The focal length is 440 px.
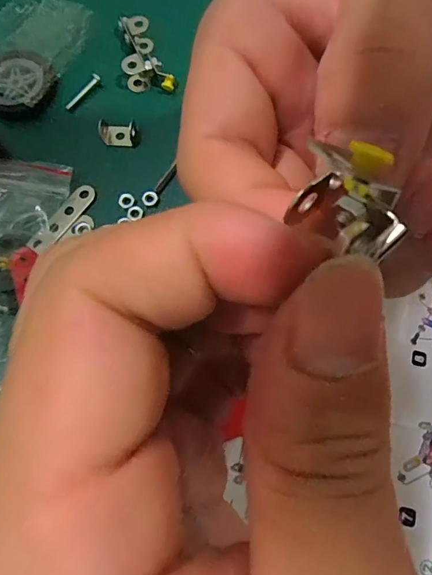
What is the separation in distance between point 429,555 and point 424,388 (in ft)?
0.19

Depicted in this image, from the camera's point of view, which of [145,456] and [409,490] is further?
[409,490]

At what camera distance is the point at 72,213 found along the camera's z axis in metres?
0.20

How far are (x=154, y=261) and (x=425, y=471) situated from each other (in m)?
0.15

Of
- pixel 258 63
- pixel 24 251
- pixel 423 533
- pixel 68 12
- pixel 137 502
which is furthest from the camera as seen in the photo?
pixel 68 12

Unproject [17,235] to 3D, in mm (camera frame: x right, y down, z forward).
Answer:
(-86, -23, 193)

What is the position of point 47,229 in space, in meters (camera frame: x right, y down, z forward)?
(-0.074, -0.027, 0.195)

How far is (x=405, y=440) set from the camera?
6.66 inches

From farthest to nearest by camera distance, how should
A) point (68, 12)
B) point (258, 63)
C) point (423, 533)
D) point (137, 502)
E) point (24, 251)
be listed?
1. point (68, 12)
2. point (24, 251)
3. point (423, 533)
4. point (258, 63)
5. point (137, 502)

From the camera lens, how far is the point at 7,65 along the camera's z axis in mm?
212

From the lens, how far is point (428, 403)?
173 mm

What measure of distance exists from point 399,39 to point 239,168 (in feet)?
0.12

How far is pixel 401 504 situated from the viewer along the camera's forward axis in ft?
0.54

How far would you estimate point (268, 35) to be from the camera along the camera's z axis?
0.318ft

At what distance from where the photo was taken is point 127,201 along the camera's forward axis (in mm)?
198

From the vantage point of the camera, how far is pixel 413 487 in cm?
16.6

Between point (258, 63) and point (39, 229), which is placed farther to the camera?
point (39, 229)

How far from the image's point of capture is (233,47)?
96 mm

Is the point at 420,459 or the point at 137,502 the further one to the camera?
the point at 420,459

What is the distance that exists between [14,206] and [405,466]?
0.632ft

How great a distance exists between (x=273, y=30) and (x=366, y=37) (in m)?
0.03

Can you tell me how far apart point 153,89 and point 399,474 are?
201mm

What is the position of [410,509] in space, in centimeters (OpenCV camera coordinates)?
(7.1, 8.0, 16.4)
